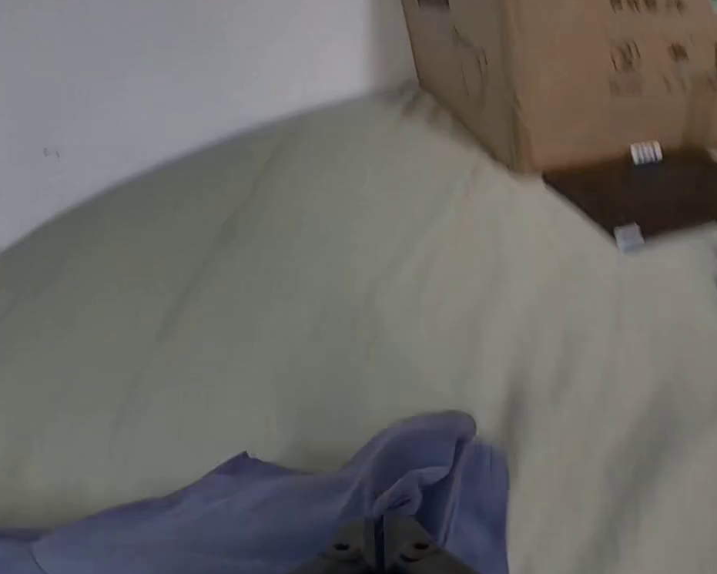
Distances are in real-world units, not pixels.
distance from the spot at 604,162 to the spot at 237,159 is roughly sixty-three centimetres
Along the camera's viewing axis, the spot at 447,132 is sixty-five centimetres out.
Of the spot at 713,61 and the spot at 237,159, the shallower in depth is the spot at 713,61.
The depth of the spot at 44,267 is seventy-three centimetres.
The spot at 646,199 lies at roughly forty centimetres from the camera.
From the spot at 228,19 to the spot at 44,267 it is sixty-five centimetres.
